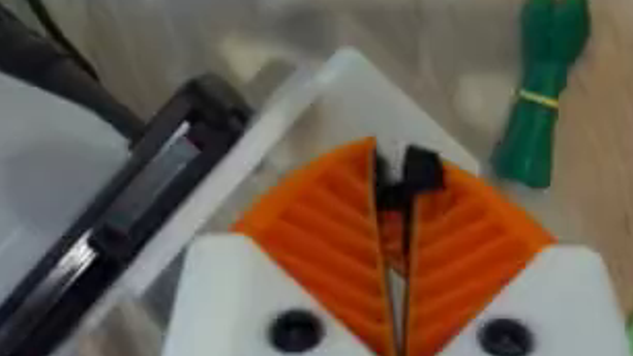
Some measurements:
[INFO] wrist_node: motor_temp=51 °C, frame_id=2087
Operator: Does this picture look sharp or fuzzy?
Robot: Fuzzy and low in detail
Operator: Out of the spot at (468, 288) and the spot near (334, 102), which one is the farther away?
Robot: The spot near (334, 102).
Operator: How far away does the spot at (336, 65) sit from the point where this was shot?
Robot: 204 mm.
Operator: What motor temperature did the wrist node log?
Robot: The wrist node logged a motor temperature of 51 °C.
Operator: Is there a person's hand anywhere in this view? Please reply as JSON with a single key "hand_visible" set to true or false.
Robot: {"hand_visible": false}
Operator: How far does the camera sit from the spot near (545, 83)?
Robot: 352 mm.
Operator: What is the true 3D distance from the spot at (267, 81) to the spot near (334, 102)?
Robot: 183 mm.
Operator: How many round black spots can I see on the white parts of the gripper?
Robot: There are two round black spots, one on each side.
